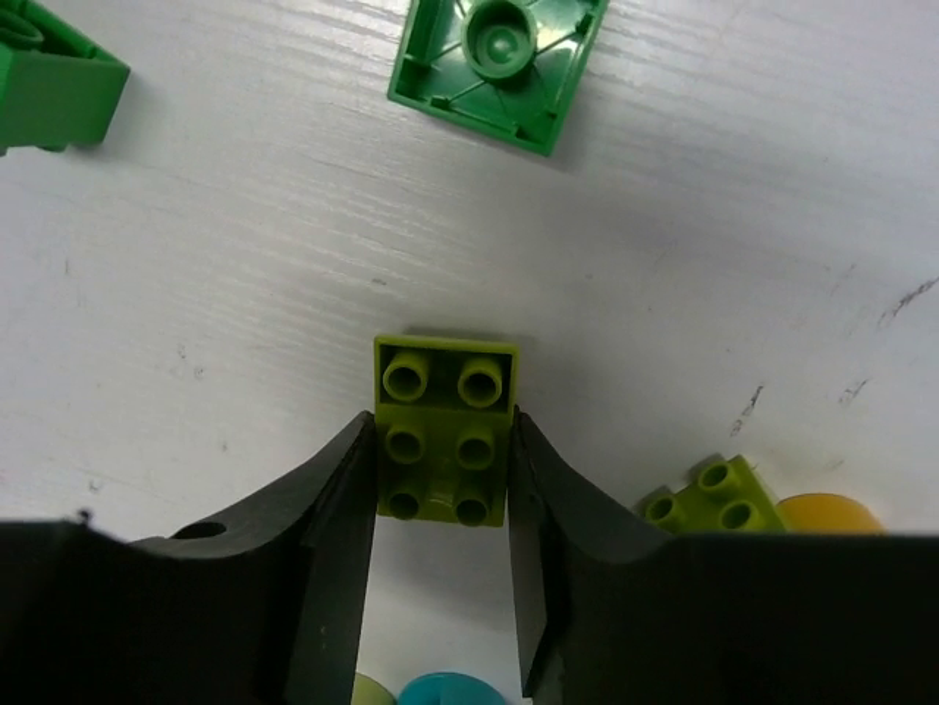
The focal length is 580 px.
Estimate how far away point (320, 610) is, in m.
0.07
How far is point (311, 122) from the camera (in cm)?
12.7
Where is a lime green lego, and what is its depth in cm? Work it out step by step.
Location: (445, 392)
Endpoints: (377, 426), (509, 435)
Span in pixels = sqrt((509 - 377)^2 + (435 - 426)^2) = 132 px
Physical span: about 3.0 cm
Depth = focal length * physical span / span in pixels = 580 * 3.0 / 132 = 13.2 cm
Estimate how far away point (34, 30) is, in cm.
10.8
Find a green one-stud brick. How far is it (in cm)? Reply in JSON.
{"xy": [493, 66], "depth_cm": 10.4}
